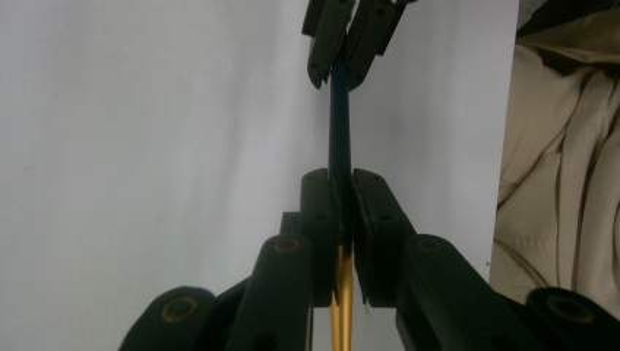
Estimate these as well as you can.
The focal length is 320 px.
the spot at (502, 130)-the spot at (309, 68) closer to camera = The spot at (309, 68)
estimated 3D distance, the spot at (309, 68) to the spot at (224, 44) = 7.0 cm
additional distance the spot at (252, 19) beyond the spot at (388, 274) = 10.5 cm
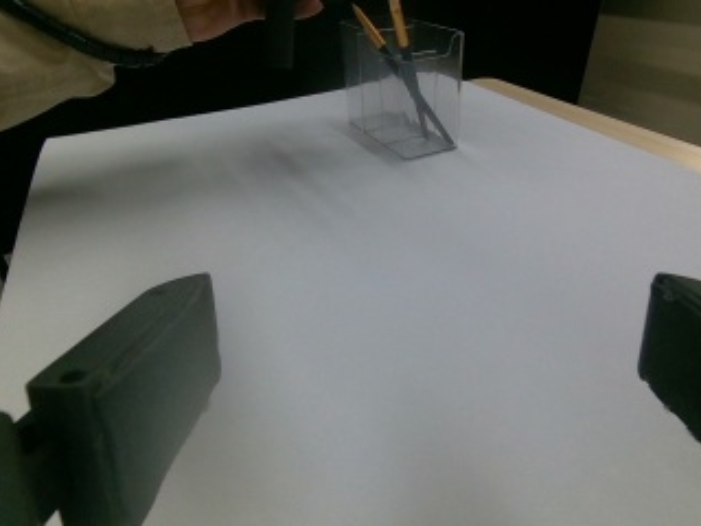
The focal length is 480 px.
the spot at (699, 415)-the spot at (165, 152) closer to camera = The spot at (699, 415)
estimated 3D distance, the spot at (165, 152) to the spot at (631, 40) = 132.6 cm
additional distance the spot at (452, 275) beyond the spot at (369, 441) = 8.8 cm
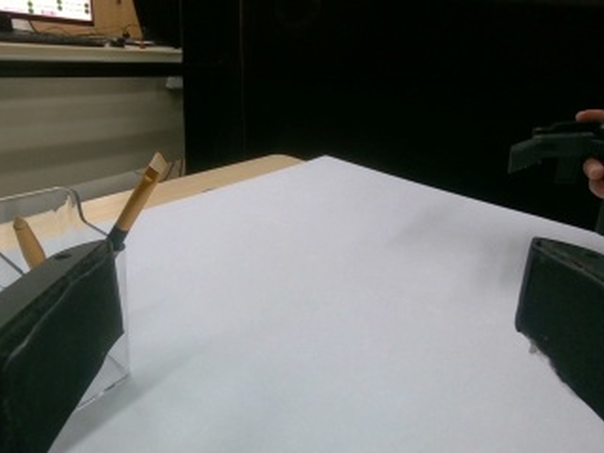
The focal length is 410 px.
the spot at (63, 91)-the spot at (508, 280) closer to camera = The spot at (508, 280)
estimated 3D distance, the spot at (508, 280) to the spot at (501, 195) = 90.4 cm
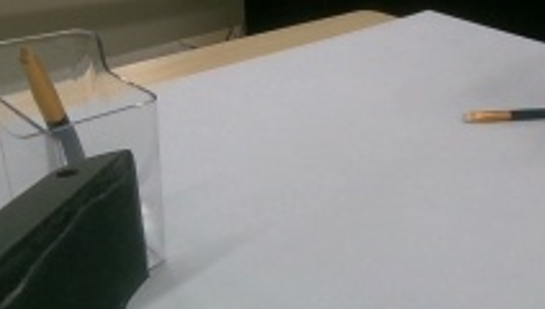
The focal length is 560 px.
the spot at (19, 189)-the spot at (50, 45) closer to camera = The spot at (19, 189)
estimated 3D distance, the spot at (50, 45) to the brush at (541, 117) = 36.5 cm
